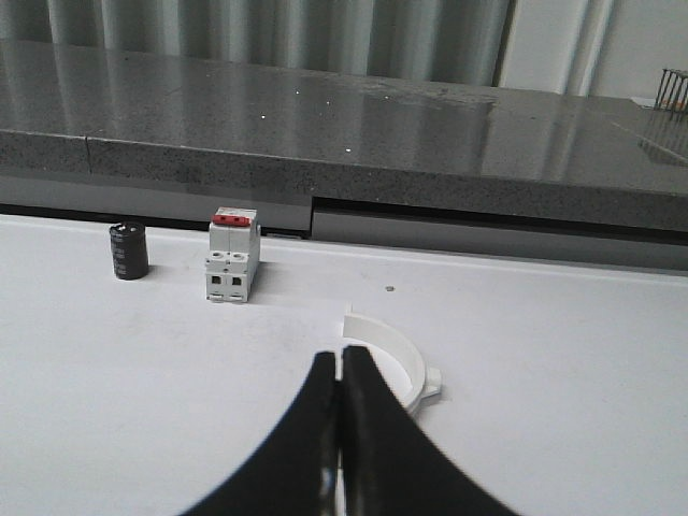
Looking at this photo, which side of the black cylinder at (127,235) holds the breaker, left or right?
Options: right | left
right

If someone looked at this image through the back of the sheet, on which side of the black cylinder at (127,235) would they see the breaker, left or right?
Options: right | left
left

